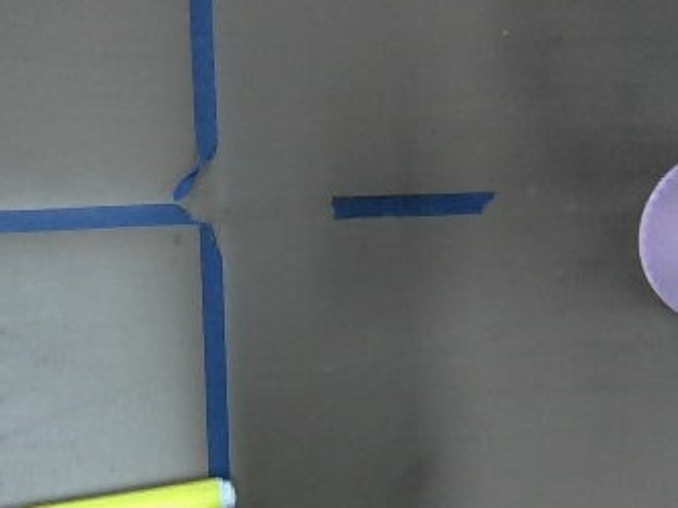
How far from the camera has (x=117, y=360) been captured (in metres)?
0.426

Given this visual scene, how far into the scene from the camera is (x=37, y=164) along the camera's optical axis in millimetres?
416

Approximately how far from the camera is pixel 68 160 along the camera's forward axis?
1.369 feet

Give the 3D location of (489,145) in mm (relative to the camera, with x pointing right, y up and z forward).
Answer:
(68, 49, 438)

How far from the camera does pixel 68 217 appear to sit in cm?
41.8

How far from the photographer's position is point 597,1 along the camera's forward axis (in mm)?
439

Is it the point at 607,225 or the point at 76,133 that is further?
the point at 607,225

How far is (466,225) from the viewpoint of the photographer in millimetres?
440

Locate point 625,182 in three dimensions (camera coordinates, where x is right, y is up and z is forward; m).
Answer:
(0.131, 0.033, 0.446)

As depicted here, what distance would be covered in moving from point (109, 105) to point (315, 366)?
15.1 cm

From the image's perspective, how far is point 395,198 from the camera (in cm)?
43.5

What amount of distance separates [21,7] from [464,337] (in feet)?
0.818

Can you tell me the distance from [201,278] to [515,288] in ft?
0.477

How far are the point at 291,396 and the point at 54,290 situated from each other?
119 mm

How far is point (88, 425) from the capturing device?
1.401 feet

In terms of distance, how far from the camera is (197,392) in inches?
16.99

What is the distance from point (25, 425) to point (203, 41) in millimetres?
193

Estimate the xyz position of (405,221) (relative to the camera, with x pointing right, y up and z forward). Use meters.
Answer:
(0.030, 0.015, 0.436)

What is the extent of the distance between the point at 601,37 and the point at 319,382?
202 mm

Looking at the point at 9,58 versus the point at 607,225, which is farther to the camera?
the point at 607,225
